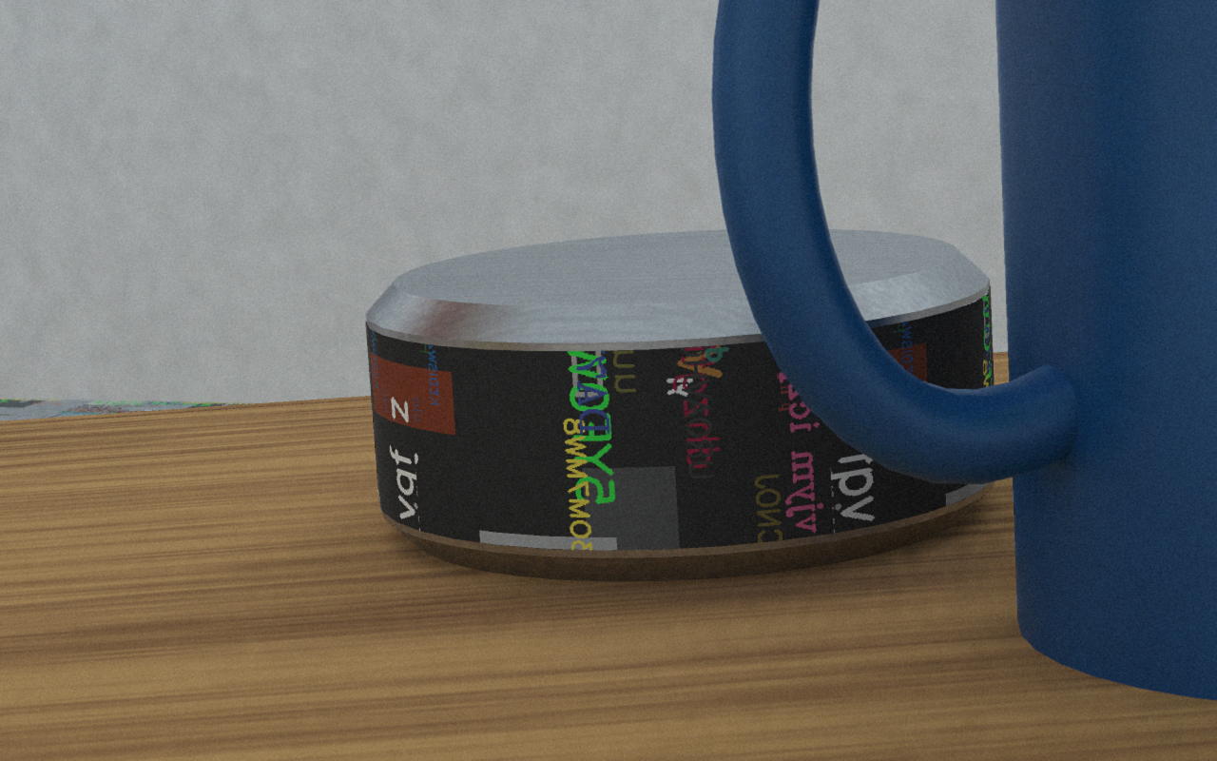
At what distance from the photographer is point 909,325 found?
346 millimetres

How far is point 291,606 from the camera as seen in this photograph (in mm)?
343

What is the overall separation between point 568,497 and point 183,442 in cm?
13.7

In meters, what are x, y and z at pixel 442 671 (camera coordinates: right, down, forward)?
(-0.019, 0.033, 0.309)

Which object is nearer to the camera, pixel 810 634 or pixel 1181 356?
pixel 1181 356

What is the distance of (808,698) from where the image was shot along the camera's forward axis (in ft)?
0.95

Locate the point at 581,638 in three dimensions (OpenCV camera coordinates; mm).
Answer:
(-3, 30, 319)

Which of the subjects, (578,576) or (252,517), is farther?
(252,517)

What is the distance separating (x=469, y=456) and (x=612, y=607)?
0.097 feet

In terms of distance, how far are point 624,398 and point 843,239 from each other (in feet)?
0.22

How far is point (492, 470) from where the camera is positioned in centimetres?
34.6

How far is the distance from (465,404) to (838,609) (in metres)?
0.06

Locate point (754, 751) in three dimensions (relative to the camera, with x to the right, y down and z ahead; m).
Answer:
(0.014, 0.037, 0.273)

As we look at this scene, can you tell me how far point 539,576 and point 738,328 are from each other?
0.04 metres

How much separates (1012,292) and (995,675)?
42 millimetres

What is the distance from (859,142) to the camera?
389.2 cm

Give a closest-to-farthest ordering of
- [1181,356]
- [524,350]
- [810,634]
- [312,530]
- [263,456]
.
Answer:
1. [1181,356]
2. [810,634]
3. [524,350]
4. [312,530]
5. [263,456]

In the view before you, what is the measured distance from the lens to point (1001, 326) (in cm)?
379.9

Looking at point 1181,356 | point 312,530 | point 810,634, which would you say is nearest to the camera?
point 1181,356

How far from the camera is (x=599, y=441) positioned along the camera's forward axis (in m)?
0.34

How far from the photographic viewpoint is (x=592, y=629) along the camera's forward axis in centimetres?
32.3

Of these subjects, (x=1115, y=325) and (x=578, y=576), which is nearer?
(x=1115, y=325)

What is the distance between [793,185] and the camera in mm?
273
